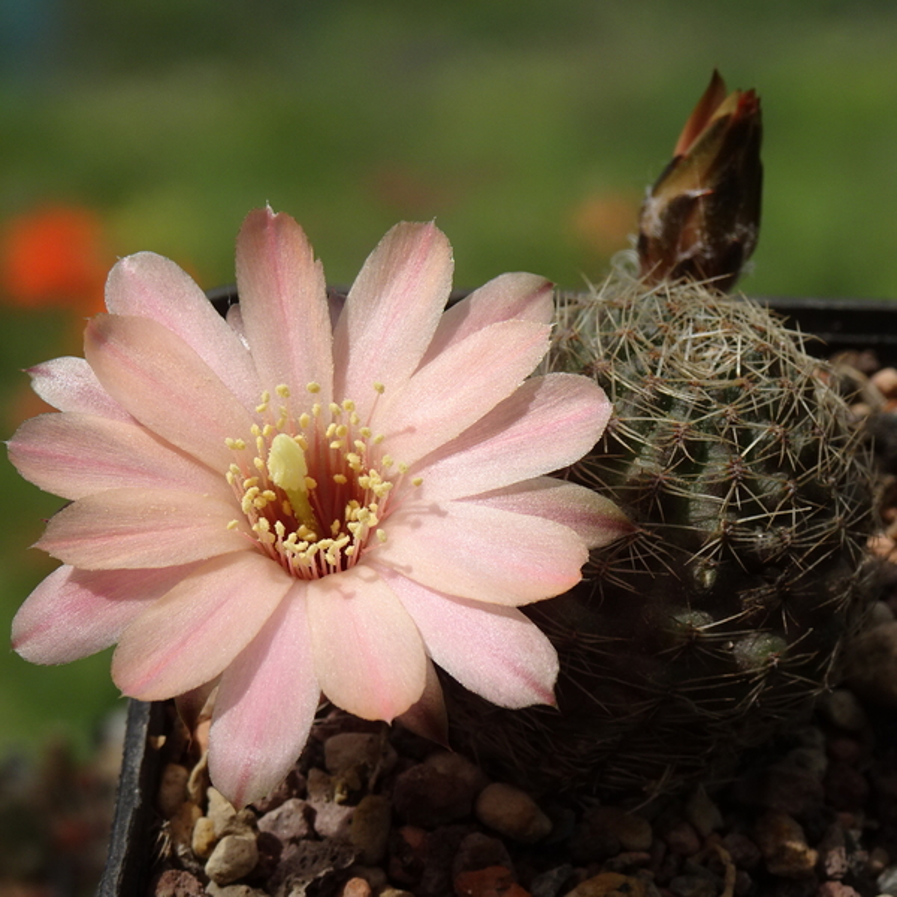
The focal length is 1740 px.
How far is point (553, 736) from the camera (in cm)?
11.4
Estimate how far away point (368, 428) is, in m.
0.110
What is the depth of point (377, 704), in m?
0.096
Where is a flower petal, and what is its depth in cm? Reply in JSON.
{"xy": [263, 706], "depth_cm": 9.8}
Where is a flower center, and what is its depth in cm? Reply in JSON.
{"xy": [313, 485], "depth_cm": 11.1}
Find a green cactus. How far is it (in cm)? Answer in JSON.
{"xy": [694, 549], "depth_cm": 10.9}
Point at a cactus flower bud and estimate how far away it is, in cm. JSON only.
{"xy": [706, 193], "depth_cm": 13.0}
